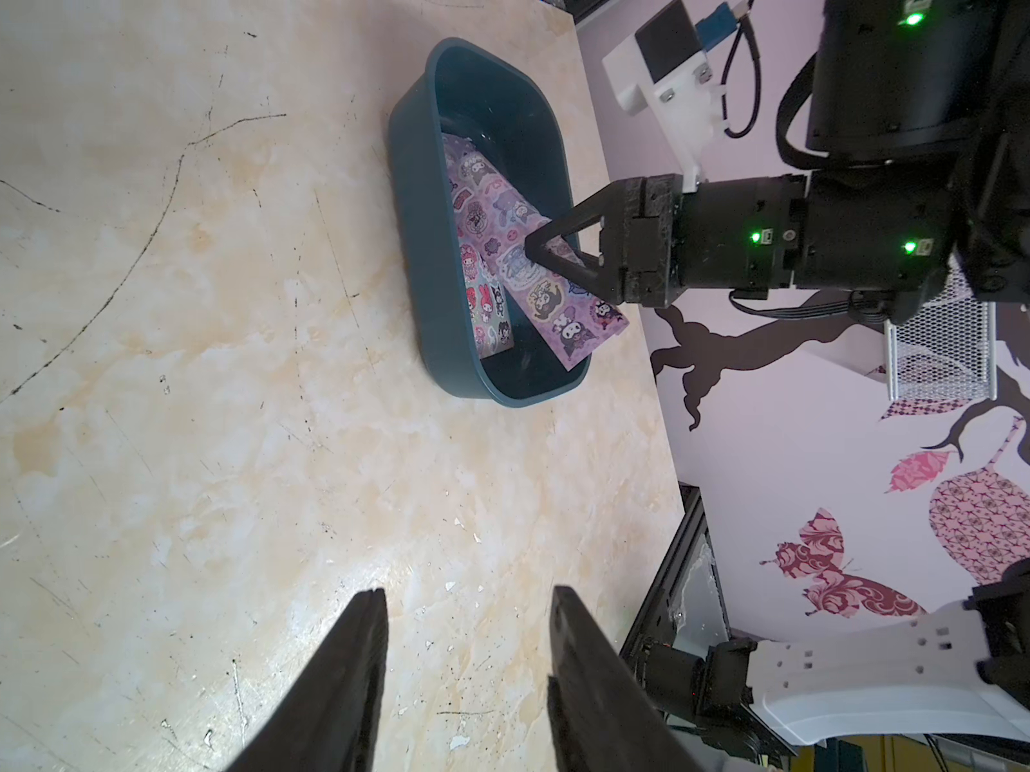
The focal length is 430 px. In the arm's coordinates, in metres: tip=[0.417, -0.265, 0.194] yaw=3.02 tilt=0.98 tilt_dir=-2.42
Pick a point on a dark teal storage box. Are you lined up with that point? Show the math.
Dark teal storage box: pixel (474, 98)
Spot straight below the gripper: (215, 530)
Gap right in the picture ≈ 0.152 m
Gap up in the picture ≈ 0.308 m
Picture right, in the arm's axes = (cos(yaw), sin(yaw)) = (cos(3.02), sin(3.02)) = (-0.993, 0.121)
Picture up, in the arm's axes = (-sin(yaw), cos(yaw)) = (-0.121, -0.993)
Move = gap right × picture right + gap up × picture up = 0.152 × (-0.993, 0.121) + 0.308 × (-0.121, -0.993) = (-0.188, -0.287) m
Goal = tip + move = (0.417, -0.265) + (-0.188, -0.287) = (0.229, -0.552) m
Distance to move = √((-0.188)² + (-0.287)²) = 0.343 m
Lined up (within 0.02 m)? 0.343 ≥ 0.02, so no
